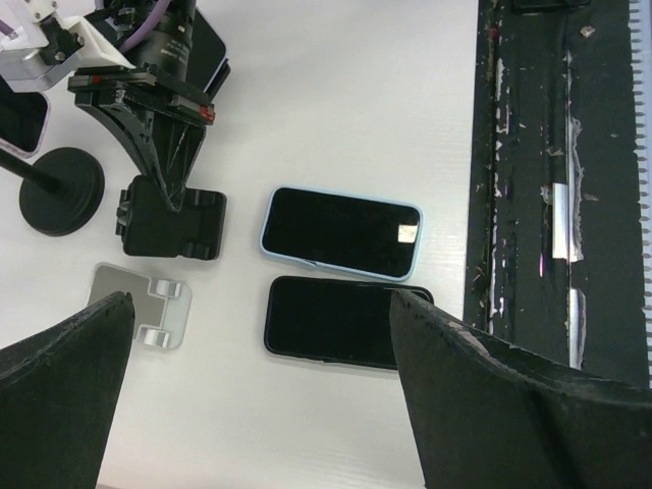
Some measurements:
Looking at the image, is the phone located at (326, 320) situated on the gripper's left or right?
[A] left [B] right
B
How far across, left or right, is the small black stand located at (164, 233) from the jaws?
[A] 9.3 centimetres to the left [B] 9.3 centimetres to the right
A
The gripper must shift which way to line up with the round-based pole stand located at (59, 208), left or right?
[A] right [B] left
B
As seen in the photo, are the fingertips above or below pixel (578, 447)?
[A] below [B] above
B
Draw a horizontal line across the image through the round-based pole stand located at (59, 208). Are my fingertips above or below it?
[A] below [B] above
A
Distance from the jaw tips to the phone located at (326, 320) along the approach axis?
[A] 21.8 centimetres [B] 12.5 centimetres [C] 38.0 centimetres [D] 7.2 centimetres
B
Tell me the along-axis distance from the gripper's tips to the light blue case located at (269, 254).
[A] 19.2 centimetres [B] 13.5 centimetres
A
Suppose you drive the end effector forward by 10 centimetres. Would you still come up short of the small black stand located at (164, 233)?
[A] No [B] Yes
B
